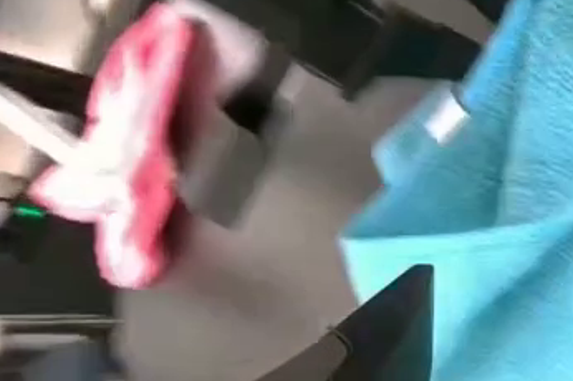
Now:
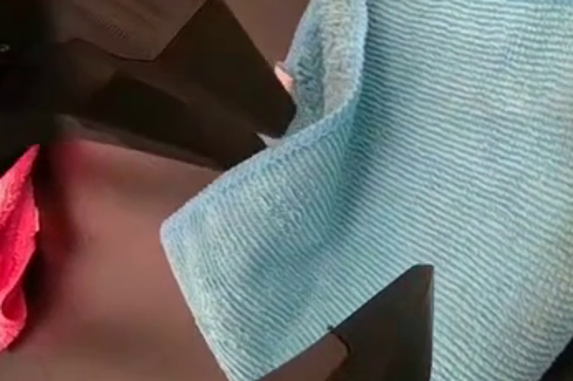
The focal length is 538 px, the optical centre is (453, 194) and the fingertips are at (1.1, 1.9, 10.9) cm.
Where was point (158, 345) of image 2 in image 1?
[296, 309]
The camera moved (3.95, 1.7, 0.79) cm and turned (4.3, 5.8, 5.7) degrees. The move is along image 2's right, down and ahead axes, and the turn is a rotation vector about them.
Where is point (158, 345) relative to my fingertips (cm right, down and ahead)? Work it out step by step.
Match in image 1: (296, 309)
Lens distortion: small
Corrected for the turn = (296, 309) rotated by (-4.3, -5.8, -5.7) degrees = (246, 376)
Disparity in x = 246 - 158 = 88 px
Pixels from centre = 246 - 453 = -207 px
Depth = (focal length * move right - pixels from centre * move ahead) / disparity = (538 * 3.95 - (-207) * 0.79) / 88 = (2125.1 - (-163.53)) / 88 = 2288.63 / 88 = 26.0 cm
Right of the camera ≈ -14.4 cm
Down from the camera ≈ 7.4 cm
Offset = (right, down, depth) - fingertips = (-14.4, 7.4, 26.0) - (1.1, 1.9, 10.9) = (-15.5, 5.5, 15.1) cm
Would closing now pinch that exact spot? no
